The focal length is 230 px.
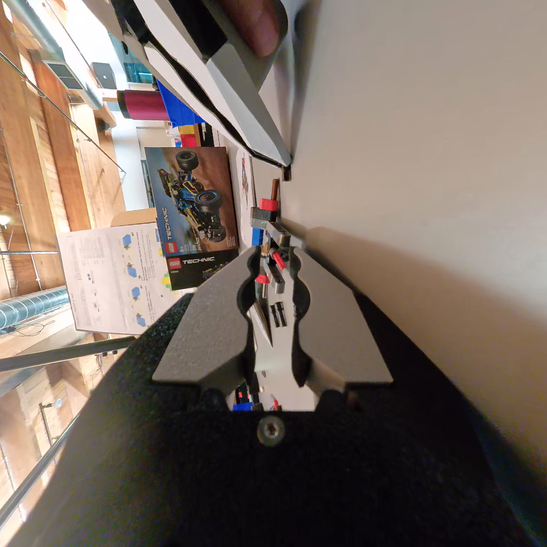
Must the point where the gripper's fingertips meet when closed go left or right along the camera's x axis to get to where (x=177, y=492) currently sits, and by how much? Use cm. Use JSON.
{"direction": "left", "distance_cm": 1.7}

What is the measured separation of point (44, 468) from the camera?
270.9 cm

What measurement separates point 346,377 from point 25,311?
11.231ft

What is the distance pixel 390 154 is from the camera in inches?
2.86

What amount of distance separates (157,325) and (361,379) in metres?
0.07

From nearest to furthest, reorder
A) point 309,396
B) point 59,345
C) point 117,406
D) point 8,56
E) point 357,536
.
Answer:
1. point 357,536
2. point 117,406
3. point 309,396
4. point 59,345
5. point 8,56

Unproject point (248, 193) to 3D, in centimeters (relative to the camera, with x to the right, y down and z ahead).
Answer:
(-3.3, -10.3, 29.6)

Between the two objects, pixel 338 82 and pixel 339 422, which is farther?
pixel 338 82

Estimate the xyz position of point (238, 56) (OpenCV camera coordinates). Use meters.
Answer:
(-0.016, -0.101, 0.107)

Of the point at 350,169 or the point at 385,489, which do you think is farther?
the point at 350,169

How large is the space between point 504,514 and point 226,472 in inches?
2.04

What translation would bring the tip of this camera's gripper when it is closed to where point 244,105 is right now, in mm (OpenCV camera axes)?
(-15, -71, -35)

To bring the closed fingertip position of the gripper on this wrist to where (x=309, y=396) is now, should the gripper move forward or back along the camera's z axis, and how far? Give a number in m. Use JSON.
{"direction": "forward", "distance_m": 0.027}

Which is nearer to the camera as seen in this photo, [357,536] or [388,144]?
[357,536]

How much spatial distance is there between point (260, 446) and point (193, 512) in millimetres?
15

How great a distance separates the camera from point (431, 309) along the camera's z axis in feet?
0.22

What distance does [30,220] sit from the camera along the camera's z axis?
350.7cm

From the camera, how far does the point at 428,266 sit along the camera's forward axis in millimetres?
66

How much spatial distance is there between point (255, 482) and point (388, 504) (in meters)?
0.02

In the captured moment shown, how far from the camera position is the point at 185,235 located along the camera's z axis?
0.43m

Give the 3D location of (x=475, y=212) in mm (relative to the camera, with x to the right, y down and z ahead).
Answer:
(46, -14, 52)

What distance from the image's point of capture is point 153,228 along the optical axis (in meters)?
0.55

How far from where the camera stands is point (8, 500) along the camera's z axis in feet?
7.45

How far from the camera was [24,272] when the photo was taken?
3.33 m

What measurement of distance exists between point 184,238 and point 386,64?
0.41 metres

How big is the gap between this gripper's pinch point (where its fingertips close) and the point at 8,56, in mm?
5735

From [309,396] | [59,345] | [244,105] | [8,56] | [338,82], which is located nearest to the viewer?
[338,82]
